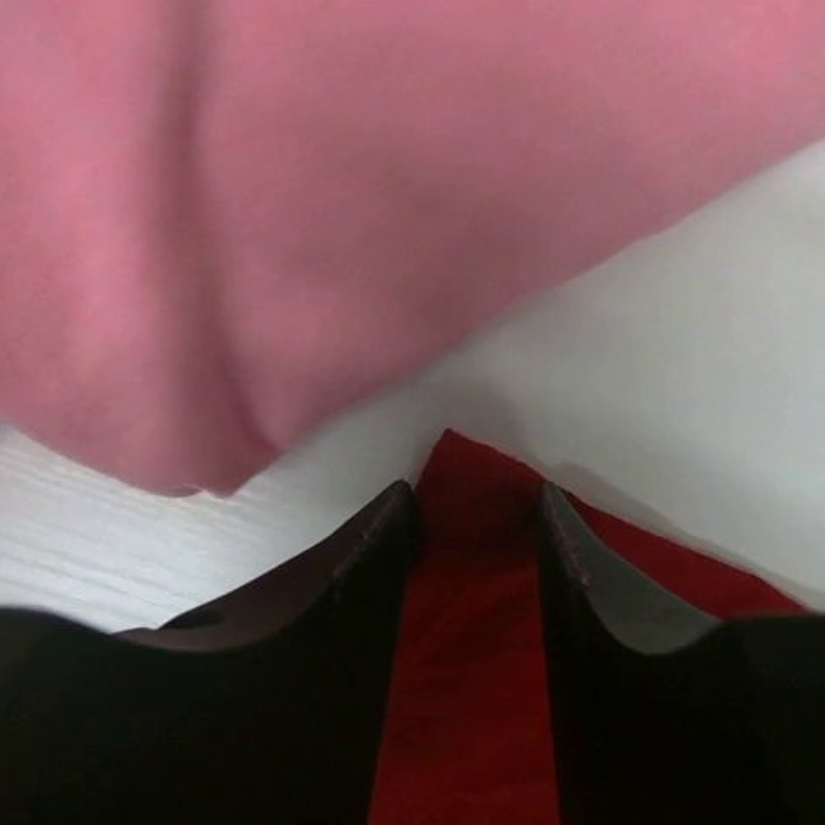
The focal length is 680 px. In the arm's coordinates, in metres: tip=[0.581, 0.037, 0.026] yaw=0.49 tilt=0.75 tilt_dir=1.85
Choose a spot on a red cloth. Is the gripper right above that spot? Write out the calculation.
Red cloth: pixel (466, 757)
Where the gripper would land: (469, 491)
Gap right in the image: about 0.000 m
Gap up in the image: about -0.069 m
Image right, in the arm's axes = (cos(yaw), sin(yaw)) = (cos(0.49), sin(0.49)) = (0.882, 0.471)
Image up, in the arm's axes = (-sin(yaw), cos(yaw)) = (-0.471, 0.882)
Move = gap right * image right + gap up * image up = 0.000 * (0.882, 0.471) + (-0.069) * (-0.471, 0.882) = (0.032, -0.061) m
Goal = tip + move = (0.581, 0.037) + (0.032, -0.061) = (0.613, -0.024) m
Distance to move = sqrt(0.032^2 + (-0.061)^2) = 0.069 m
Lined up (within 0.02 m)? 0.069 >= 0.02, so no
